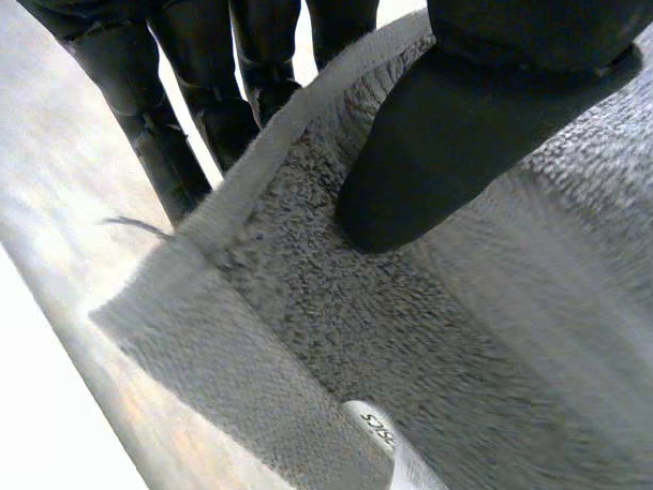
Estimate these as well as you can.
What distance is the spot at pixel (25,315) from the camera at? -> 24.5 in
does the spot at pixel (67,84) exceed 10 in in distance from the camera
Write 1 for yes and 0 for no. -> 1
Is the spot at pixel (3,89) nearer the camera than the spot at pixel (103,219), or is it the reverse? -> The spot at pixel (103,219)
Can you measure the spot at pixel (3,89) to the spot at pixel (67,84)? -> 5.3 in
Compare the spot at pixel (4,146) with the spot at pixel (135,479): which one is closer to the camera? -> The spot at pixel (135,479)
Along the viewing direction, how far away is the spot at pixel (191,450)? -> 20.5 in
distance the spot at pixel (4,146) and the spot at pixel (103,219) -> 11.0 in
